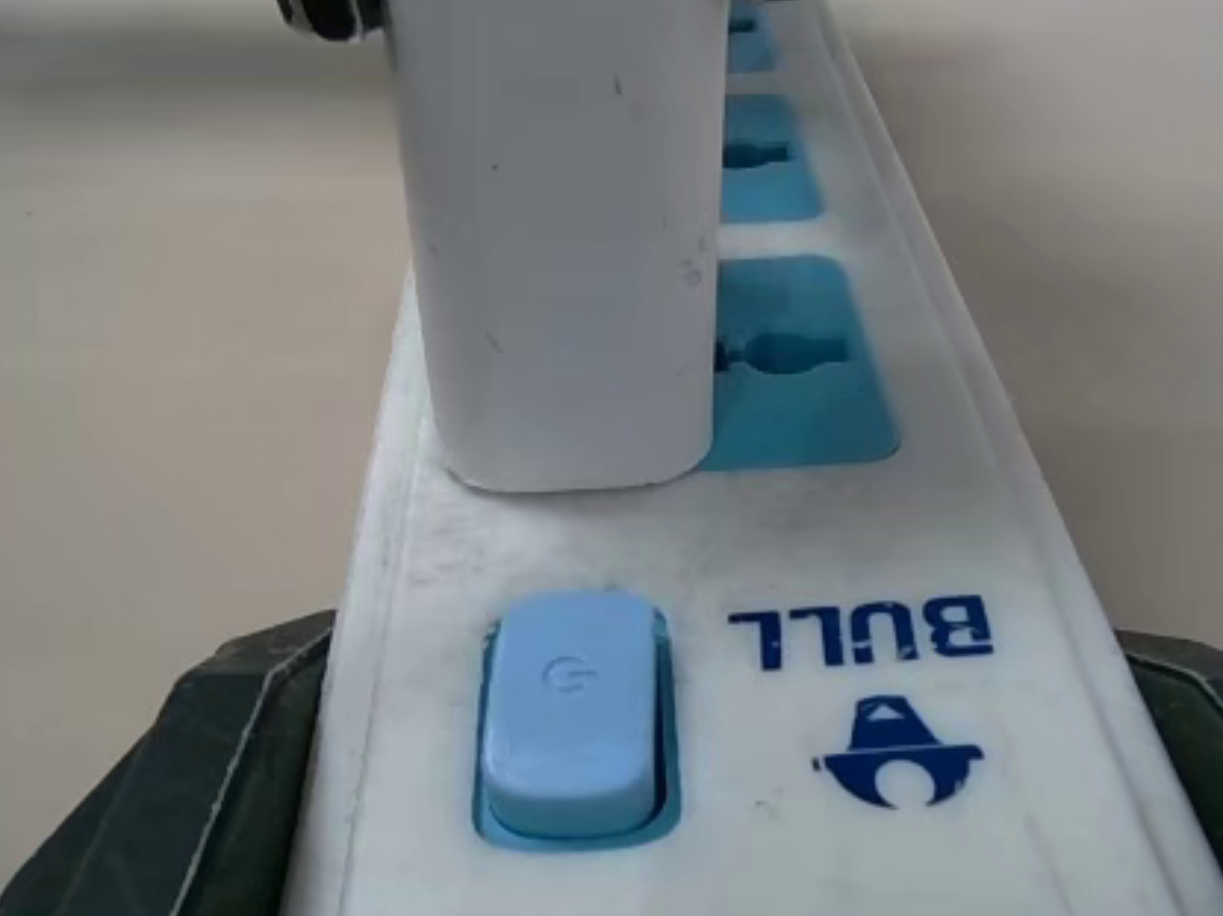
Q1. need width of the blue button near column 567, row 717
Answer in a sentence.
A1. I'd say 1.0 centimetres.

Q2. i need the depth for the power strip near column 923, row 723
Tell me briefly.
A2. 7.1 centimetres.

Q3. Quick check: how far is the power strip near column 923, row 723 from the white charger near column 561, row 163? Tell me briefly.
A3. About 4.1 centimetres, straight-line.

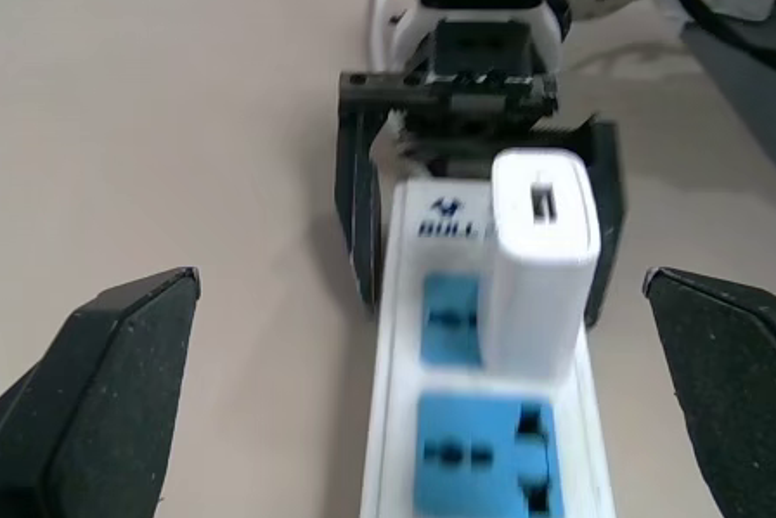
Q4. need width of the white charger near column 546, row 253
Answer in a sentence.
A4. I'd say 2.5 centimetres.

Q5. i need the depth for the white charger near column 546, row 253
Tell me briefly.
A5. 15.0 centimetres.

